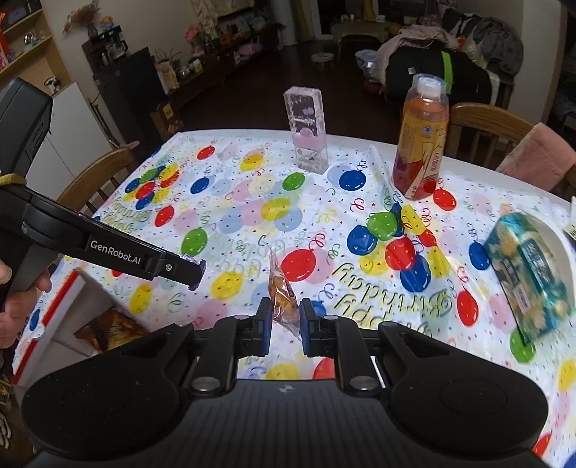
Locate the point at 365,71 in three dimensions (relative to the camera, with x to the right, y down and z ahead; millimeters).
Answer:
(721, -1513, 1992)

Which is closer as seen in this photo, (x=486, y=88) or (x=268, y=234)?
(x=268, y=234)

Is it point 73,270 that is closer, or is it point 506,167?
point 73,270

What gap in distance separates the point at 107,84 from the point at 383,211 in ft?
8.059

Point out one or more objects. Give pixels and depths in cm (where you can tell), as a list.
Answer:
- teal snack box (529,273)
- red-and-white box (90,317): 29.5 cm
- orange drink bottle (421,140): 30.0 cm
- purple candy (188,258)

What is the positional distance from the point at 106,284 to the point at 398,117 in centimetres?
210.3

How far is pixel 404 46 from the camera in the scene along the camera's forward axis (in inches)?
48.95

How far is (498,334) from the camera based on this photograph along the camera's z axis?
0.235 meters

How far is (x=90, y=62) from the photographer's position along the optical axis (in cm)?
149.4

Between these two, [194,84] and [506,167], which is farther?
[194,84]

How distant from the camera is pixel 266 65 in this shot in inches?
119.91

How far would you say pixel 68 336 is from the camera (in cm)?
26.3

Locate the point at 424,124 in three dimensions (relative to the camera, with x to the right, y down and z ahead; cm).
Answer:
(17.5, -14.5, 28.3)

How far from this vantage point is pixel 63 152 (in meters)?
1.371

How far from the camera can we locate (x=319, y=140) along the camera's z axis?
0.397 metres

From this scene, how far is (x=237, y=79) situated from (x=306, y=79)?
909 mm

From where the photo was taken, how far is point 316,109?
1.152ft

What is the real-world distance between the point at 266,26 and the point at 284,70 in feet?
4.511
